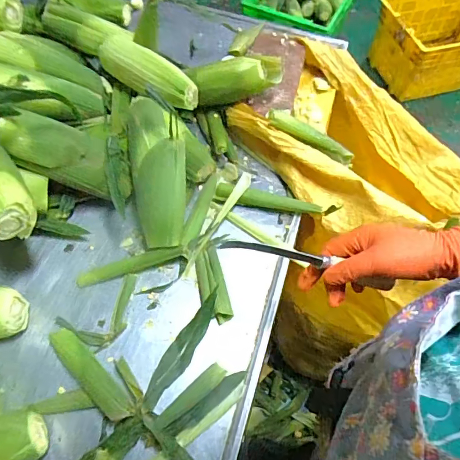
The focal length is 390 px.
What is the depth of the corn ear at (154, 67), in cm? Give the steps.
Edges: (100, 45), (198, 102)
Actual size ≈ 19.5 cm
Size in the image = √((198 − 100)² + (102 − 45)²) = 113 px
Depth = focal length × actual size / size in the image = 390 × 19.5 / 113 = 67.3 cm
